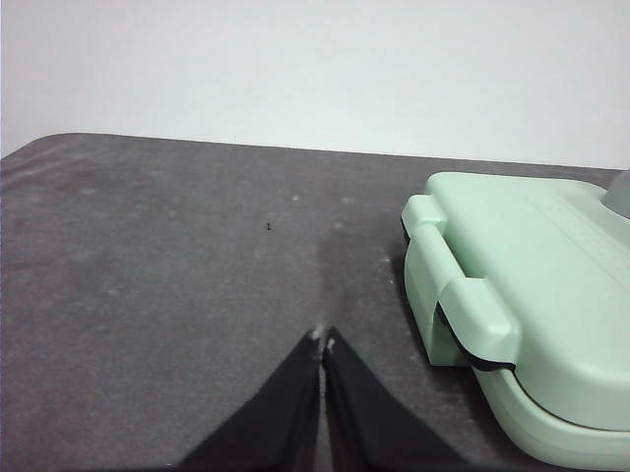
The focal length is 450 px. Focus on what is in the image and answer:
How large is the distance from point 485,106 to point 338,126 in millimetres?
233

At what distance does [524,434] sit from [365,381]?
0.17 m

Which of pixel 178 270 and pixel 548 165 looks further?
pixel 548 165

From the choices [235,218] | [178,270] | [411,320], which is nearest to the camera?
[411,320]

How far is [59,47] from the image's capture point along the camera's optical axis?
631 mm

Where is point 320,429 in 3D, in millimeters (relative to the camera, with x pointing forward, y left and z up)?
(261, 1, -112)

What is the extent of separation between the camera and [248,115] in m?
0.69

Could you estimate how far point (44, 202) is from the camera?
18.71 inches

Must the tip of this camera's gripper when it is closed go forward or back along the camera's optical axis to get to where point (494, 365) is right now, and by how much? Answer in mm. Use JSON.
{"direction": "forward", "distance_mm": 108}

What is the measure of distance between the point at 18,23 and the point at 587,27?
807 mm

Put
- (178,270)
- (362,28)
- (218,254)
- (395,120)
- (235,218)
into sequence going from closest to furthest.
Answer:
(178,270), (218,254), (235,218), (362,28), (395,120)

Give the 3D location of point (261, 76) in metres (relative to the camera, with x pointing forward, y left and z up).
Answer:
(0.664, 0.090, 0.238)

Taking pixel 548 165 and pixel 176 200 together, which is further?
pixel 548 165

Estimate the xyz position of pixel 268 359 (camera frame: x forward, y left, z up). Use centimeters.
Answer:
(30.1, 3.6, -8.3)

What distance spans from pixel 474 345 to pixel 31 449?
0.23m

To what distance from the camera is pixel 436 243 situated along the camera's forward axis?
1.031 feet

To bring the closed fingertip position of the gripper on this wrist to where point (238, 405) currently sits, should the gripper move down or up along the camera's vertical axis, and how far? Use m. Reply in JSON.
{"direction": "down", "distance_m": 0.071}

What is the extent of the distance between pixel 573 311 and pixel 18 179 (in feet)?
1.88

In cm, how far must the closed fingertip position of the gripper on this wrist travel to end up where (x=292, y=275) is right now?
27.1

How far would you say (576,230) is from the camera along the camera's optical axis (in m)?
0.32

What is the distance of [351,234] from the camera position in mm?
470

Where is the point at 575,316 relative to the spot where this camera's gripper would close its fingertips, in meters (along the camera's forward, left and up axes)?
(0.102, -0.126, -0.010)

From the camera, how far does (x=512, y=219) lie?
323 millimetres

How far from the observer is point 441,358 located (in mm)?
302

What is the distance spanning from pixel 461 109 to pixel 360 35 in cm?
19.5

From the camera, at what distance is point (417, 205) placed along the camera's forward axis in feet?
1.17

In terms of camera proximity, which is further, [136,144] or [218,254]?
[136,144]
